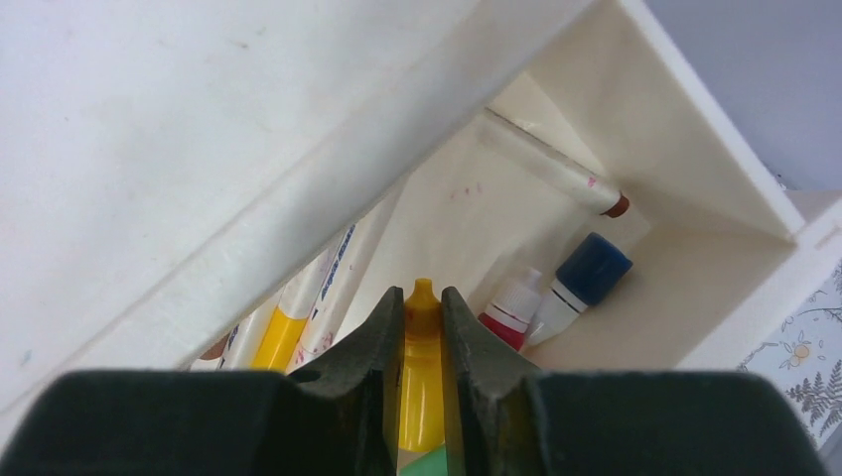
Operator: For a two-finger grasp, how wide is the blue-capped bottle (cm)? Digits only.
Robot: 1.6
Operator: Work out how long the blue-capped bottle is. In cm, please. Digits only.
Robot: 5.0
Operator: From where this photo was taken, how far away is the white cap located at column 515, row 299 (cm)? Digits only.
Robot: 16.6
